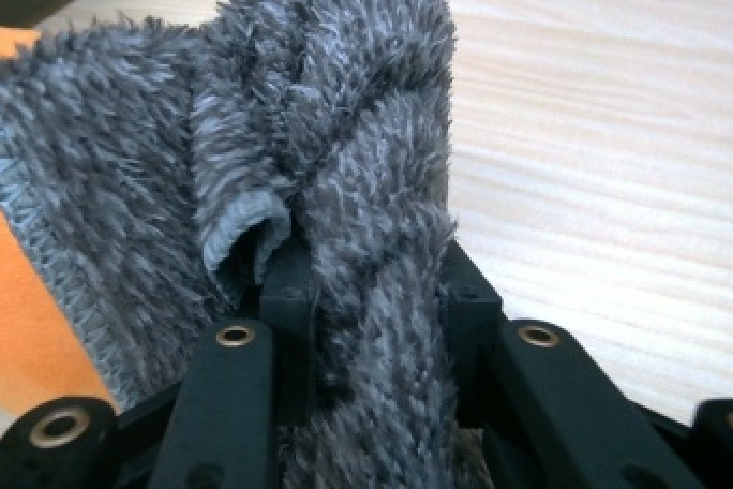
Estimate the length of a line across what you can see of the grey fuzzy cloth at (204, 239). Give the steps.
True span ≈ 8.0 cm
Edges: (24, 250), (452, 225)
Apparent span = √((452 - 24)² + (250 - 225)²) = 429 px
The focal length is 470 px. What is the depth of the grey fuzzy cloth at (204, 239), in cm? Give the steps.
Depth = focal length × true span / apparent span = 470 × 8.0 / 429 = 8.8 cm
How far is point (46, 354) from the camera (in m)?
0.097
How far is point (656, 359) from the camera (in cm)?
16.6
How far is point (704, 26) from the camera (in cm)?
25.3
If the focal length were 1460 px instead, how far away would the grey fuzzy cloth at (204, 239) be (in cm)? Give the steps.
Depth = focal length × true span / apparent span = 1460 × 8.0 / 429 = 27.2 cm
